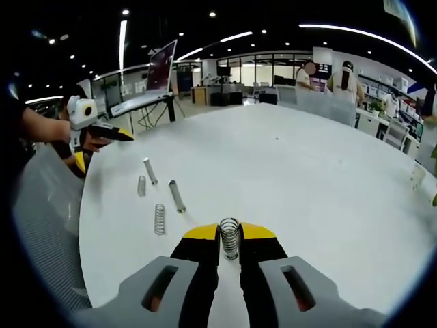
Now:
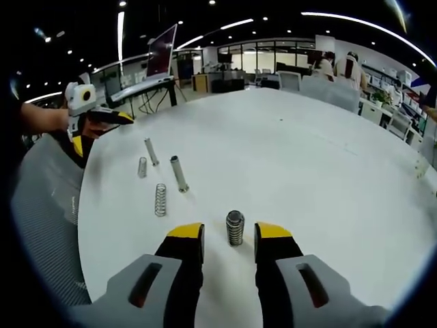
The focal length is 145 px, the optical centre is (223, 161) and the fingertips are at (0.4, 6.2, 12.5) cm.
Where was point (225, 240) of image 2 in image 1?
[222, 254]
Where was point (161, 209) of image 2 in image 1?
[160, 228]
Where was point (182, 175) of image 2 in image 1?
[180, 198]
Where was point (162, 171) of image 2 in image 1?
[160, 190]
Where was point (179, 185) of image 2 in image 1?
[177, 206]
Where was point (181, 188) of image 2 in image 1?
[179, 209]
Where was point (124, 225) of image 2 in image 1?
[125, 241]
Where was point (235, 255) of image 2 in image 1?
[230, 266]
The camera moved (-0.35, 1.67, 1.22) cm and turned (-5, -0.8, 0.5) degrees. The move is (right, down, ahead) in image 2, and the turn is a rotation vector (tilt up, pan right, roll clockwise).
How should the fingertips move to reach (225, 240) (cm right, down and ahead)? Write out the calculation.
In image 1: (222, 254)
Lens distortion: too large to triangulate
Depth by eye ≈ 14.6 cm
Right of the camera ≈ 0.2 cm
Down from the camera ≈ 8.9 cm
From the fingertips = (right, down, depth) − fingertips = (0.2, 8.9, 14.6) − (0.4, 6.2, 12.5) = (-0.2, 2.7, 2.1) cm
Between the fingers? no
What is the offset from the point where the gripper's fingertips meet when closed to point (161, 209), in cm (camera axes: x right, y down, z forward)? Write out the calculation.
In image 1: (160, 228)
Lens distortion: too large to triangulate
Depth by eye ≈ 18.3 cm
Right of the camera ≈ -8.8 cm
Down from the camera ≈ 6.8 cm
From the fingertips = (right, down, depth) − fingertips = (-8.8, 6.8, 18.3) − (0.4, 6.2, 12.5) = (-9.2, 0.6, 5.8) cm
Between the fingers? no
